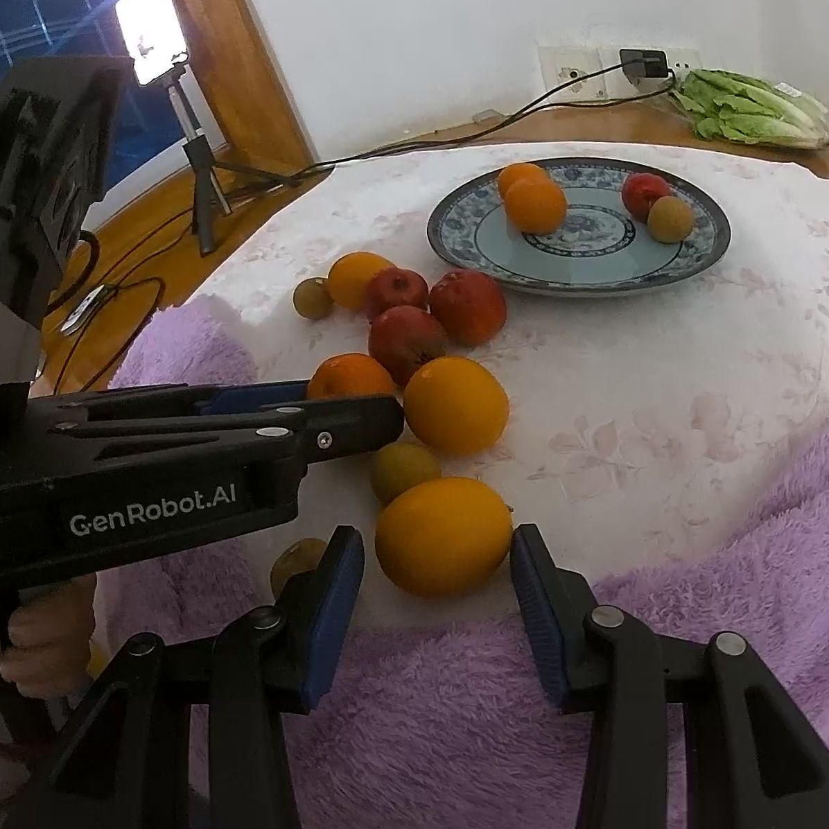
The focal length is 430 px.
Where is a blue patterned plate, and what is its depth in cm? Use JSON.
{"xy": [601, 254], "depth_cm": 20.2}
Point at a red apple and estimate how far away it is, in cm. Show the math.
Location: (466, 300)
Edges: (447, 275), (493, 336)
Size in the image = sqrt((493 - 447)^2 + (336 - 275)^2) = 76 px
True size ≈ 3.2 cm
Distance = focal length * true size / size in the image = 430 * 3.2 / 76 = 18.1 cm
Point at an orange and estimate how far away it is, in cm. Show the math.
Location: (455, 407)
Edges: (419, 370), (493, 444)
Size in the image = sqrt((493 - 419)^2 + (444 - 370)^2) = 105 px
True size ≈ 3.5 cm
Distance = focal length * true size / size in the image = 430 * 3.5 / 105 = 14.3 cm
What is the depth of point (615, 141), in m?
0.334
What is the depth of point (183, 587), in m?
0.127
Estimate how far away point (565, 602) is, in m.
0.080
